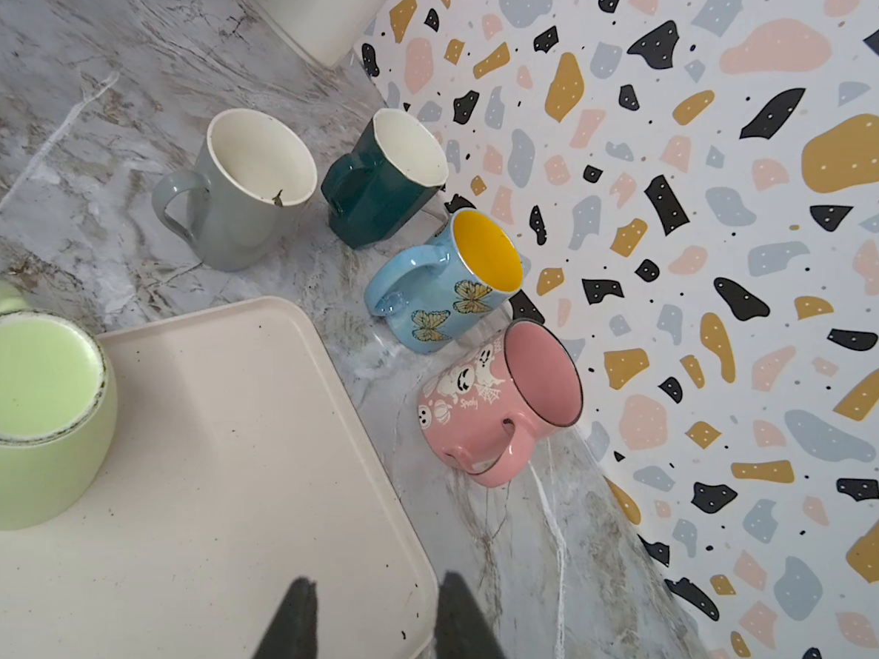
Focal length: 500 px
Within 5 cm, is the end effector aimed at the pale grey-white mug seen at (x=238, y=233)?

no

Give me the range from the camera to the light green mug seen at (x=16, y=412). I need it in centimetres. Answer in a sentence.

Relative to the camera, the light green mug seen at (x=16, y=412) sits at a depth of 19.8 cm.

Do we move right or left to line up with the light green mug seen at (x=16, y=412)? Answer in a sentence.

For alignment with the light green mug seen at (x=16, y=412), the direction of travel is left.

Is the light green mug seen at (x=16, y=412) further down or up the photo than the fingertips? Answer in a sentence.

The light green mug seen at (x=16, y=412) is further up in the photo.

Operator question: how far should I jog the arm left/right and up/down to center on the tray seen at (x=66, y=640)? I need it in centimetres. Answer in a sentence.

The planar move that aligns the end effector with the tray is 15.6 cm to the left and 16.4 cm down.

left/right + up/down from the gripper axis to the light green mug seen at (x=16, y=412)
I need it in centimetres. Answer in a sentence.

Move the gripper 14.2 cm to the left and 3.4 cm down.

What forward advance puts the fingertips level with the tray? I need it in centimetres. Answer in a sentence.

Measured along the approach axis, the fingertips are short of the tray by 9.7 cm.

